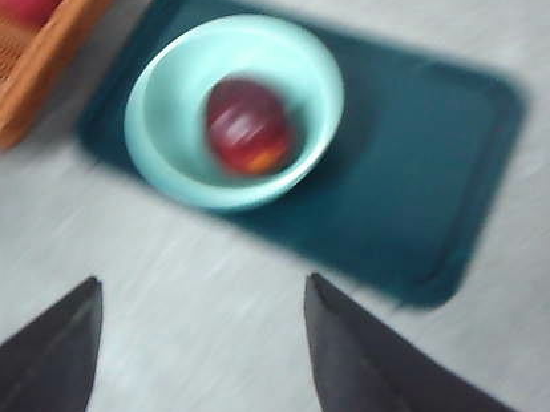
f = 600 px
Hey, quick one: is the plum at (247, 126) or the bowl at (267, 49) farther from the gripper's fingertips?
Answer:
The bowl
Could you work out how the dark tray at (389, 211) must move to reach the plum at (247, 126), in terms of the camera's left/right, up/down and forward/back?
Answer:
8.6 cm left, then 5.0 cm up, then 1.9 cm back
